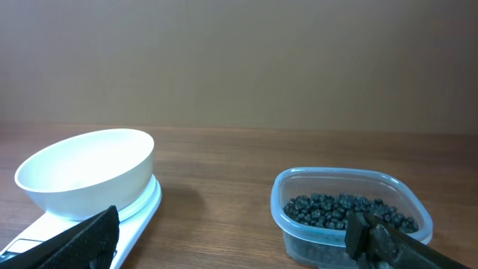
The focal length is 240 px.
- distance from fingertips to the white bowl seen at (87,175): 382 millimeters
- the scale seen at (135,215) separation from fingertips: 283 millimeters
